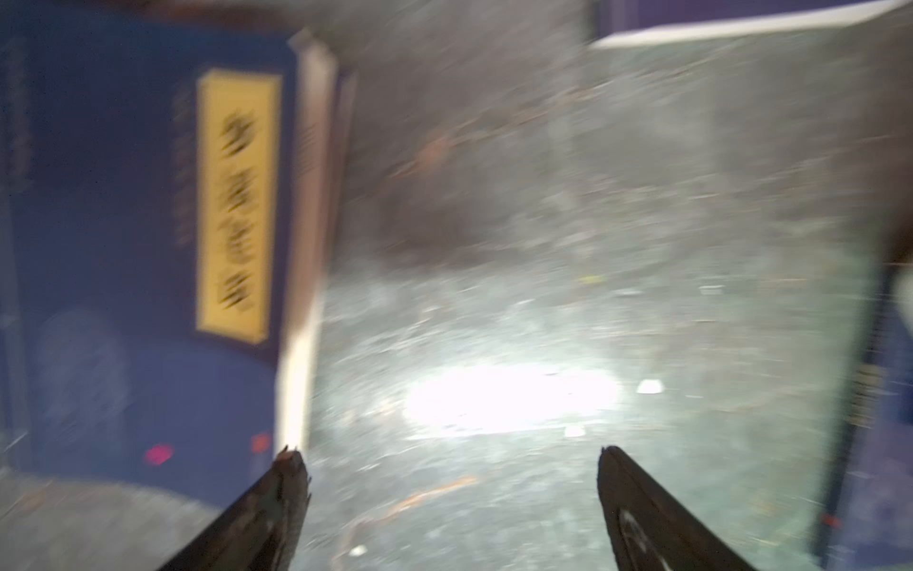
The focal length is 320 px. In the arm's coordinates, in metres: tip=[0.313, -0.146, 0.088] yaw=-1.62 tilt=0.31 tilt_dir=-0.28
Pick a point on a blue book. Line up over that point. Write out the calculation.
Blue book: at (172, 137)
Spot straight below the gripper: (442, 358)
Gap right in the image ≈ -0.103 m
Gap up in the image ≈ 0.097 m
Image right, in the arm's axes = (cos(yaw), sin(yaw)) = (cos(-1.62), sin(-1.62)) = (-0.049, -0.999)
Image up, in the arm's axes = (-sin(yaw), cos(yaw)) = (0.999, -0.049)
Move = gap right · image right + gap up · image up = -0.103 · (-0.049, -0.999) + 0.097 · (0.999, -0.049) = (0.102, 0.098) m
New position = tip + move = (0.313, -0.146) + (0.102, 0.098) = (0.415, -0.048) m
Distance to move = √(0.102² + 0.098²) = 0.141 m
Already lined up (within 0.02 m)? 0.141 ≥ 0.02, so no
